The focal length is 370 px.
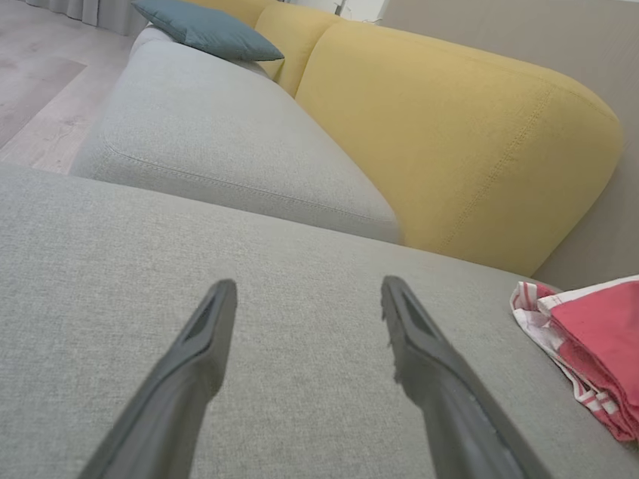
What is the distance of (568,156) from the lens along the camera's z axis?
64.8cm

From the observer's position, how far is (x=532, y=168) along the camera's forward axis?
641 mm

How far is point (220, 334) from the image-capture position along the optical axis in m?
0.084

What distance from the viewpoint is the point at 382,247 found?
0.461m

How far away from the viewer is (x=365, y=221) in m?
0.680

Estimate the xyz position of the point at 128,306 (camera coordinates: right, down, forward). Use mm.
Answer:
(-114, 40, 214)

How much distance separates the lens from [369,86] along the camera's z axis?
1036 mm

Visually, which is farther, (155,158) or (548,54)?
(548,54)

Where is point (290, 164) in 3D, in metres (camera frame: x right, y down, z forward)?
(-0.052, -0.132, 0.652)

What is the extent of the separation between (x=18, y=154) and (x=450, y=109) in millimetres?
1099

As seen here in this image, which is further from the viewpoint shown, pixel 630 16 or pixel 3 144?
pixel 3 144

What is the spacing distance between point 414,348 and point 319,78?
1418 mm

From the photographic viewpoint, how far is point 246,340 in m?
0.228

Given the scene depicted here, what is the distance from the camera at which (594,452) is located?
27.7cm

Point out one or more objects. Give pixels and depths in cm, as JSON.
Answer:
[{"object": "yellow backrest", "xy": [464, 135], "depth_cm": 69.7}, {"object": "blue pillow", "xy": [208, 31], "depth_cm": 143.6}]

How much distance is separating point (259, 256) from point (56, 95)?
5.143 feet

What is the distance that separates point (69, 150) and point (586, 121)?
50.82 inches

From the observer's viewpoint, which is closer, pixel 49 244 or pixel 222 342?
pixel 222 342
